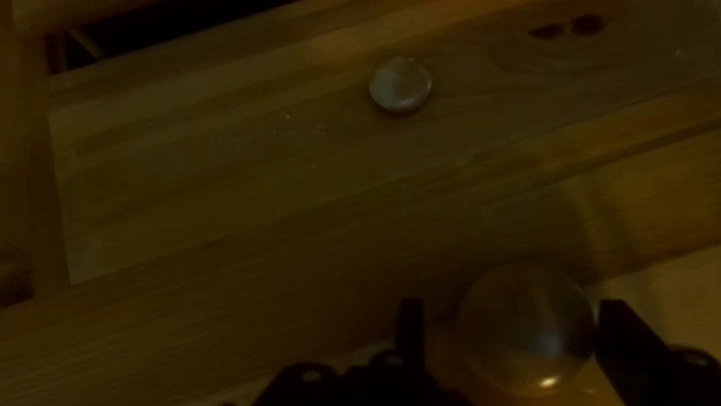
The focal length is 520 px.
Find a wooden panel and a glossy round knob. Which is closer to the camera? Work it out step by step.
Wooden panel: at (242, 164), depth: about 37.7 cm
Glossy round knob: at (526, 332), depth: about 17.7 cm
Compare the depths: 17.7 < 37.7
Closer to the camera: glossy round knob
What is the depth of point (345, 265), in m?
0.206
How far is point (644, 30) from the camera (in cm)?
39.5
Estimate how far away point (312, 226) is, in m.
0.209
